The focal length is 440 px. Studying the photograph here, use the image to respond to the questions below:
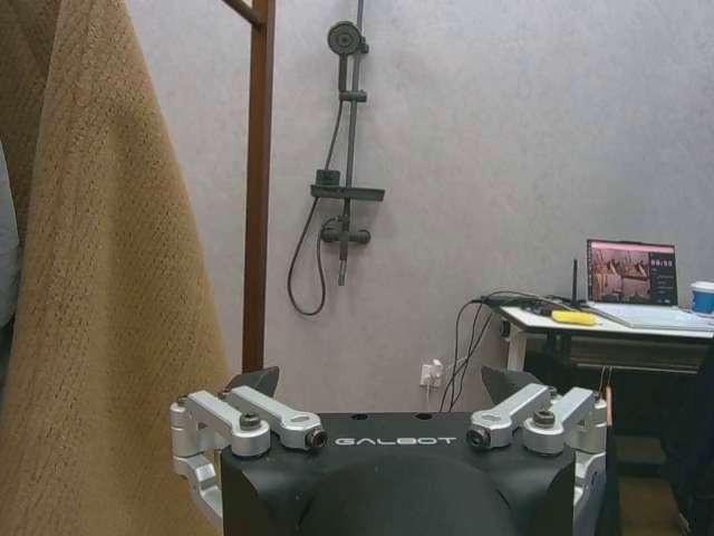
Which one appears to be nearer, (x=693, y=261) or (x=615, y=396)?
(x=615, y=396)

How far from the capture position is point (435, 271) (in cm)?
180.2

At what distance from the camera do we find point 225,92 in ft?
5.665

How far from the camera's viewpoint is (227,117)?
5.702 ft

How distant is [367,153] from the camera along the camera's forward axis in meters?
1.750

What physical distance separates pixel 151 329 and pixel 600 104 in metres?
1.928

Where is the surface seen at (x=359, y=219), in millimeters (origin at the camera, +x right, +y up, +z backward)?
(4, 220, -1780)

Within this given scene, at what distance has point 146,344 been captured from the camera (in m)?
0.299

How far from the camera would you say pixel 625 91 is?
171.2cm

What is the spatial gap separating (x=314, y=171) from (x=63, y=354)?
156.4 centimetres

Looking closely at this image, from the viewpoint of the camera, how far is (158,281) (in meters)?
0.300

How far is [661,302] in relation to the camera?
158.9 cm

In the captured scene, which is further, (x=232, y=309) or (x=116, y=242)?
(x=232, y=309)

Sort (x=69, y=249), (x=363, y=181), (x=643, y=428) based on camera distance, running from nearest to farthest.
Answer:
(x=69, y=249), (x=643, y=428), (x=363, y=181)

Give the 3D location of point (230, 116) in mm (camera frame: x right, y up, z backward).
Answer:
(-509, 624, -1737)

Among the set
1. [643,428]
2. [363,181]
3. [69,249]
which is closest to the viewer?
[69,249]

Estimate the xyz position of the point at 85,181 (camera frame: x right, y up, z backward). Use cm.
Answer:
(-17.2, 5.8, -27.4)

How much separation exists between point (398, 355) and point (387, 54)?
1207 millimetres

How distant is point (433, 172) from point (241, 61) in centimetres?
87.0

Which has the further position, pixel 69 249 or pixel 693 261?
pixel 693 261

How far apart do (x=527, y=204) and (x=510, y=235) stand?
0.137 m

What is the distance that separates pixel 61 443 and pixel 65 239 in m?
0.122

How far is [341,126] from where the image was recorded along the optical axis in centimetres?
173.2
